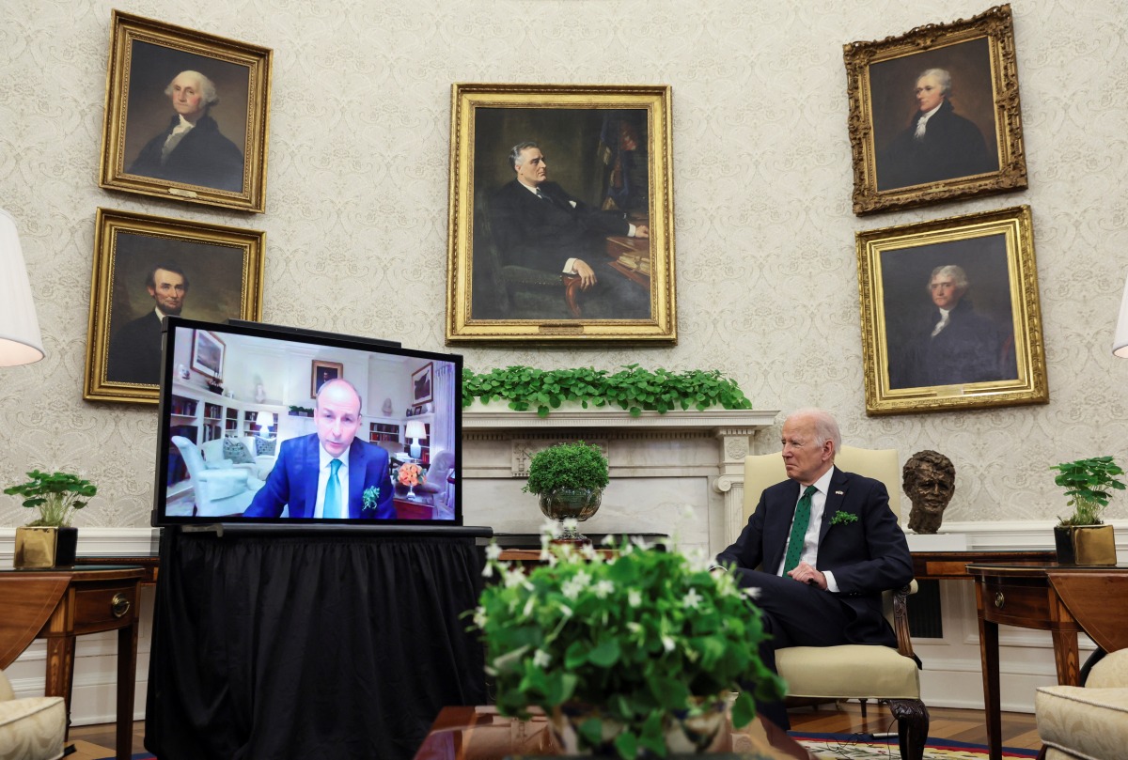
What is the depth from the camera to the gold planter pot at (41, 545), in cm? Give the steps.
Edge pixels: (14, 548), (76, 548)
Actual size parallel to the image plane ~ 22.8 cm
Size in pixels = 76 - 14 = 62 px
Focal length ~ 890 px
Depth = focal length * actual size / size in pixels = 890 * 22.8 / 62 = 327.3 cm
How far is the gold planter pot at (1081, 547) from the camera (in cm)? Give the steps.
Edge pixels: (1055, 544), (1115, 544)
Actual size parallel to the image plane ~ 21.9 cm
Size in pixels = 1115 - 1055 = 60 px
Depth = focal length * actual size / size in pixels = 890 * 21.9 / 60 = 324.9 cm
